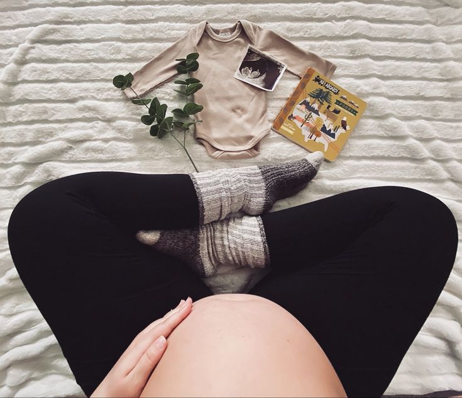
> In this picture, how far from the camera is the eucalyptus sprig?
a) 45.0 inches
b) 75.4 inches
a
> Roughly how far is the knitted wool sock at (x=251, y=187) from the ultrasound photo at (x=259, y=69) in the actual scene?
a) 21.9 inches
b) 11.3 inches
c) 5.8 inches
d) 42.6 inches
b
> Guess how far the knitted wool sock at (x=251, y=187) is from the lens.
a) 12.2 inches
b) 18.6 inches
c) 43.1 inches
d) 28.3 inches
c
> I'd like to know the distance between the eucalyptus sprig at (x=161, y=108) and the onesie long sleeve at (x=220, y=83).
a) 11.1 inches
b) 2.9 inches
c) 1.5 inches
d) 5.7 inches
d
